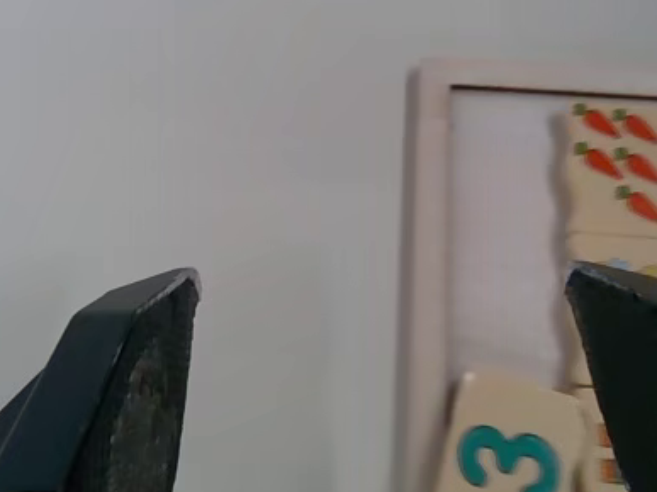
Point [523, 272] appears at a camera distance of 15.9 cm.
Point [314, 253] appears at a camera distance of 16.2 cm.
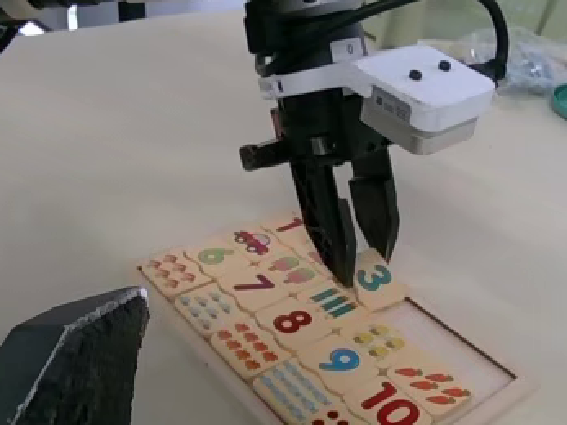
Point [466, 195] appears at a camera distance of 46.2 cm.
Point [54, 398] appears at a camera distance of 6.8 cm.
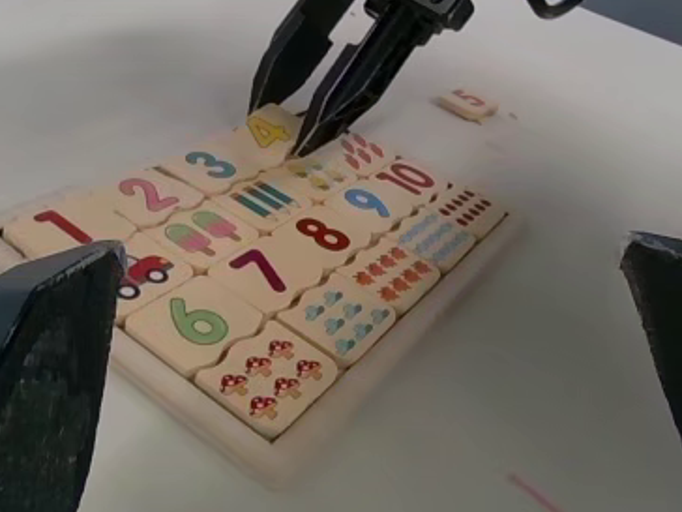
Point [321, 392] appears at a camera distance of 21.1 cm.
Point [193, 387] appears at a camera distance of 19.9 cm.
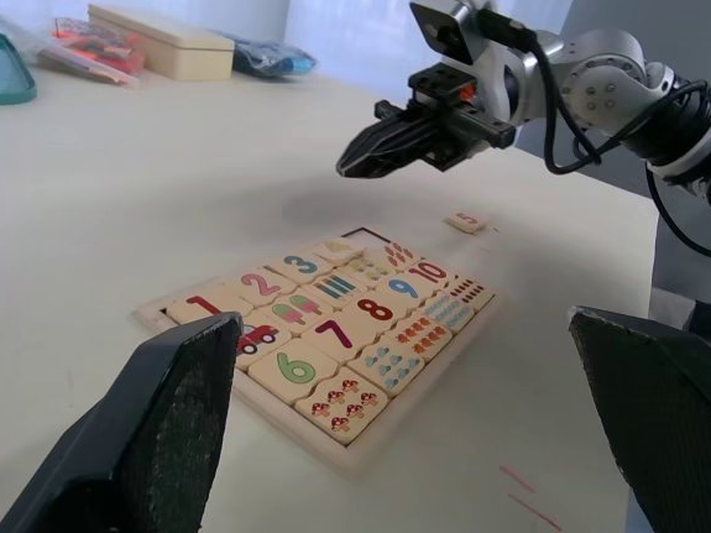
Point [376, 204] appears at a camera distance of 43.0 cm.
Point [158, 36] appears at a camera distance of 63.0 cm.
